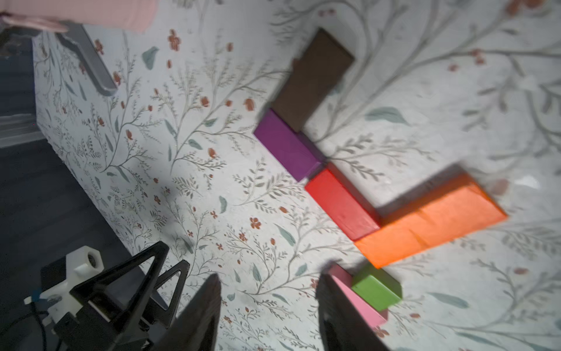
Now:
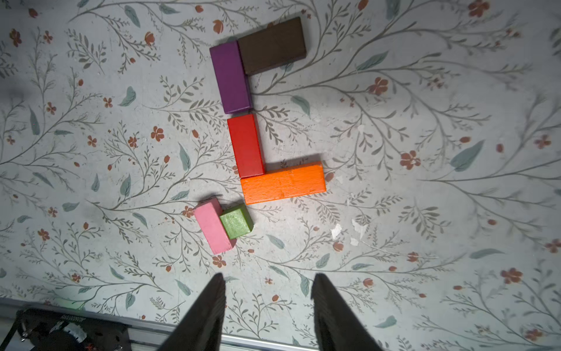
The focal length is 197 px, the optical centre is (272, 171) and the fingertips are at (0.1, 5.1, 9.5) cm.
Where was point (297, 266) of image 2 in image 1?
[513, 330]
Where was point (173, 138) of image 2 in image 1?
[268, 222]
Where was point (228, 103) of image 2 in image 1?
[294, 170]
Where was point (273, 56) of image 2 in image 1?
[315, 92]
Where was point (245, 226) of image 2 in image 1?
[391, 293]
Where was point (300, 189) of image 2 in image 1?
[450, 227]
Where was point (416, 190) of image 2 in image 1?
out of view
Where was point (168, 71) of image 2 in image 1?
[235, 169]
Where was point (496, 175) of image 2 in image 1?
out of view
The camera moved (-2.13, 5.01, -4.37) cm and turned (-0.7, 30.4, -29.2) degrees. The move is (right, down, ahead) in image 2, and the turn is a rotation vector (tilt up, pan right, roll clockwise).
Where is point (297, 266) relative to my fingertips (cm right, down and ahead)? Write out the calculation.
Match in image 1: (513, 330)
Lens distortion: small
With the camera's turn undone = (513, 330) rotated by (0.7, -30.4, 29.2) degrees = (279, 334)
Disparity in y = 334 - 266 = 68 px
Pixels from centre = 334 - 171 = 163 px
Depth = (focal length · move down - pixels from centre · move ahead) / disparity = (197 · 5.01 - 163 · (-4.37)) / 68 = (986.97 - (-712.31)) / 68 = 1699.28 / 68 = 25.0 cm
Right of the camera ≈ 3.2 cm
Down from the camera ≈ 11.2 cm
Offset = (right, down, depth) - fingertips = (3.2, 11.2, 25.0) - (0.1, 5.1, 9.5) = (3.1, 6.1, 15.5) cm
Is that point where the fingertips would close? no
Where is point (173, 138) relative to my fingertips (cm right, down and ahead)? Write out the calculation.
Match in image 1: (268, 222)
Lens distortion: small, but non-square pixels can throw off triangulation
Estimated depth ≈ 23.2 cm
Right of the camera ≈ -11.6 cm
Down from the camera ≈ -3.7 cm
Offset = (right, down, depth) - fingertips = (-11.6, -3.7, 23.2) - (0.1, 5.1, 9.5) = (-11.7, -8.8, 13.7) cm
Is that point where the fingertips would close? no
